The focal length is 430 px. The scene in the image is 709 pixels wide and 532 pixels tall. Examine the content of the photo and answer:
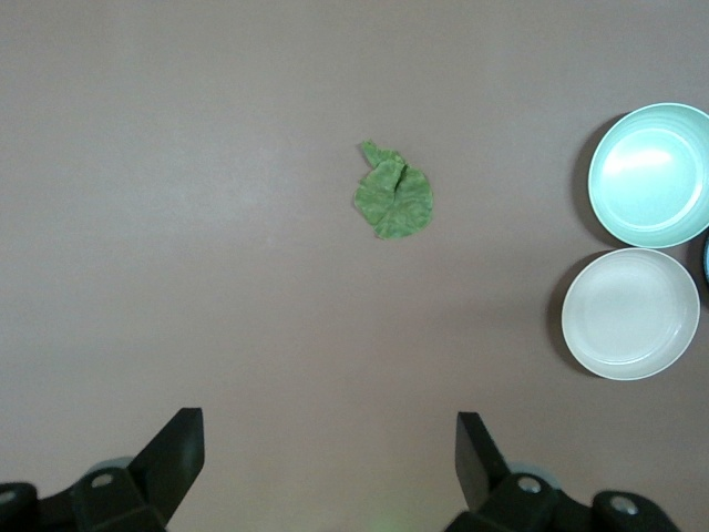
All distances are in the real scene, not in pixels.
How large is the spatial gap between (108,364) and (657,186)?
86.8 centimetres

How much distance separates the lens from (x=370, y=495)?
693 millimetres

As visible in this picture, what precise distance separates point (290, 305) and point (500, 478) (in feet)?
1.83

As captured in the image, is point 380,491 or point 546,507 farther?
point 380,491

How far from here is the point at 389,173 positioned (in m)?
0.61

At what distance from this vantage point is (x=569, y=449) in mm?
675

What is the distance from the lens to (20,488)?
10.1 cm

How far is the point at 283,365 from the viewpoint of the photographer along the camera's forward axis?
66.6 cm

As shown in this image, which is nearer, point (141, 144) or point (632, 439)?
point (141, 144)

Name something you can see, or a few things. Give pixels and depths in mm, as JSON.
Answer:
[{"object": "mint plate", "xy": [653, 173], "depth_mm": 608}]

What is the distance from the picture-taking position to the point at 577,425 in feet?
2.19

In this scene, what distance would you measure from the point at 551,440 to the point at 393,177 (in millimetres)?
478

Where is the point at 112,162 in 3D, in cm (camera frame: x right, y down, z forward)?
(-36.2, -16.0, 62.8)

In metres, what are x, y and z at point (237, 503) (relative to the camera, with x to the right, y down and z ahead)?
(-0.198, 0.383, 0.700)

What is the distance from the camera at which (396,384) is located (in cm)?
66.6

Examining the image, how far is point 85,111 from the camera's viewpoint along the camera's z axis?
618 millimetres

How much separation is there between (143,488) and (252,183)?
0.56m

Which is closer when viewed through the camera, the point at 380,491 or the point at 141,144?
the point at 141,144
